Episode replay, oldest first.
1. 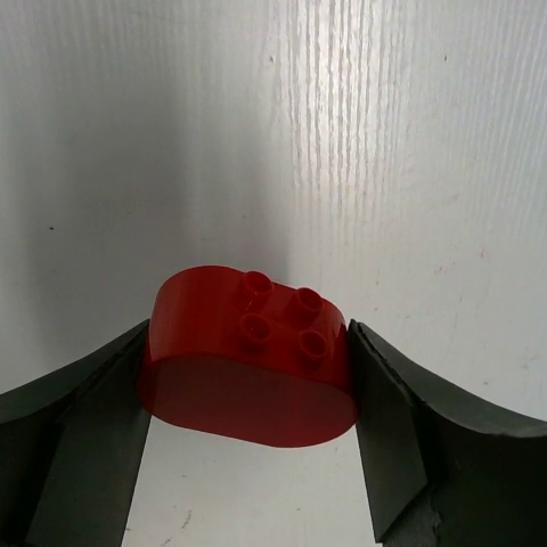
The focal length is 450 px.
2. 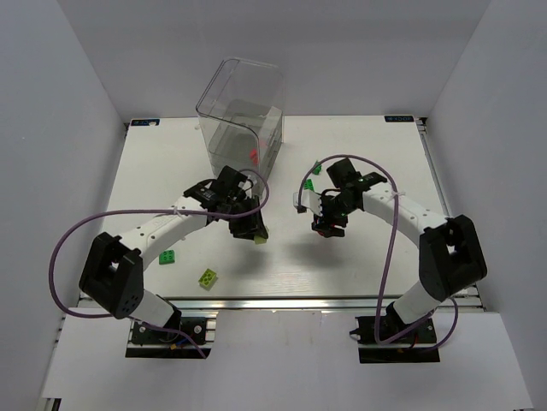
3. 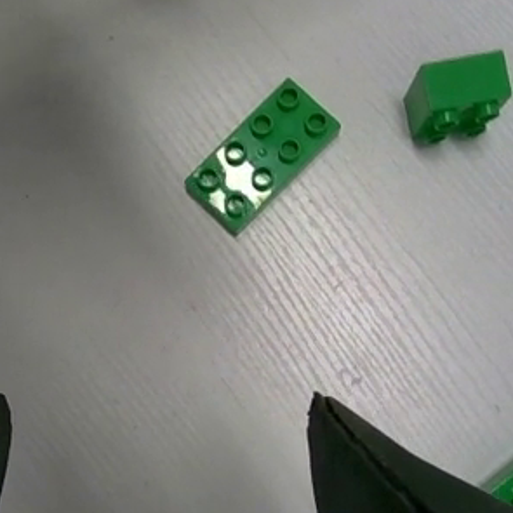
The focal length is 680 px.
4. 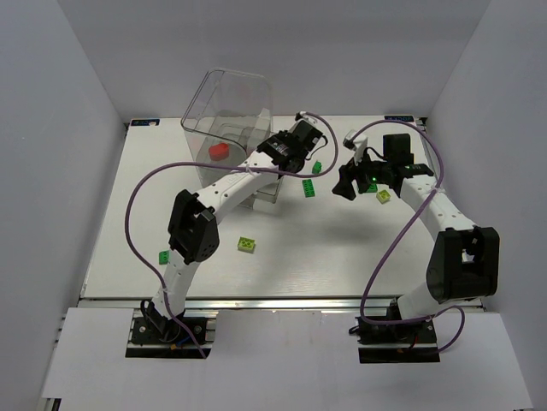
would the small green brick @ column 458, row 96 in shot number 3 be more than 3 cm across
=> Yes.
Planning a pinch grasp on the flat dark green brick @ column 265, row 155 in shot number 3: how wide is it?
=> 3.4 cm.
